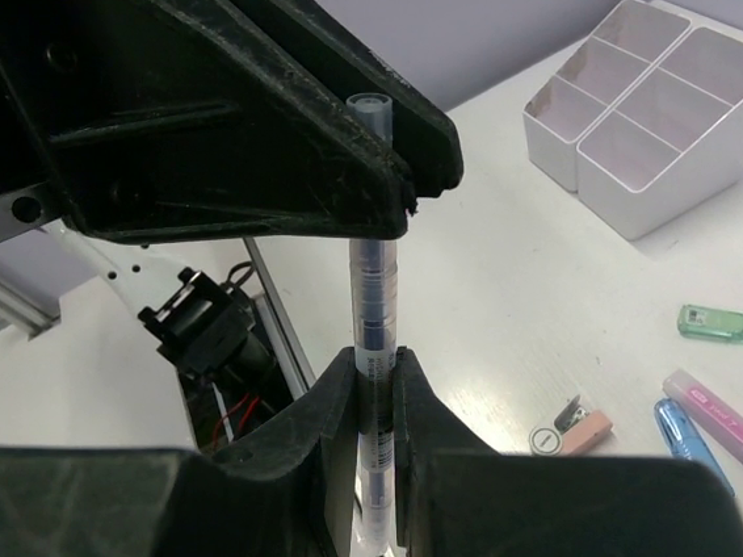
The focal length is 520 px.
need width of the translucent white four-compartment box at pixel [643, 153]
21.5 cm
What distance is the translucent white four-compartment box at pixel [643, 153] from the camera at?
50.5 cm
